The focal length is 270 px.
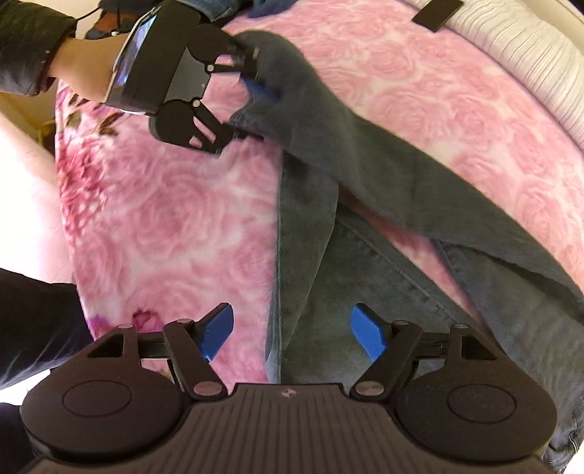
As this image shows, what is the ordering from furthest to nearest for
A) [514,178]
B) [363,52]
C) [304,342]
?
[363,52], [514,178], [304,342]

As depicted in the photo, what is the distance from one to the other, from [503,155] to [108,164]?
61.3 cm

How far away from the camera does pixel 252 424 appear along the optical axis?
0.05m

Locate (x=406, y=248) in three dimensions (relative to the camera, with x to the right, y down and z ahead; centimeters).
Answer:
(13.5, -0.6, 29.3)

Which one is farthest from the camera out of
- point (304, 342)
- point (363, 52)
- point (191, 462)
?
point (363, 52)

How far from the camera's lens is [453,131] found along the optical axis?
1.115ft

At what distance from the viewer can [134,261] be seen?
0.28 metres

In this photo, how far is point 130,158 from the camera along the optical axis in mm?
315

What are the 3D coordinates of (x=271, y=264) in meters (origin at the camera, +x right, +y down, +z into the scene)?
(-0.018, 0.011, 0.283)

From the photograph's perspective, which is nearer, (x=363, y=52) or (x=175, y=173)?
(x=175, y=173)

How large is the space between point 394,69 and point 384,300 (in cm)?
41.2

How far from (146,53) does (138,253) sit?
21.4cm

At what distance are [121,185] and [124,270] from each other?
116 millimetres

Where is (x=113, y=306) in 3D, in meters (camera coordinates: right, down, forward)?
(-0.201, 0.061, 0.263)

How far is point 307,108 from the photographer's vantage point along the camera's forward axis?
26.6cm

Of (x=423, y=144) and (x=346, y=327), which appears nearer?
(x=346, y=327)

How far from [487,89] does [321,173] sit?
46.3 cm

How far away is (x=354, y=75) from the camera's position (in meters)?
0.38

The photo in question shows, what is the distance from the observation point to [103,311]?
0.856 feet

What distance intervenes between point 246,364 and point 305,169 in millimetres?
217

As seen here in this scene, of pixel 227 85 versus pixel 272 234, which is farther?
pixel 227 85

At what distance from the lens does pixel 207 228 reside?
0.950ft

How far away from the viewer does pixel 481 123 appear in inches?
13.61
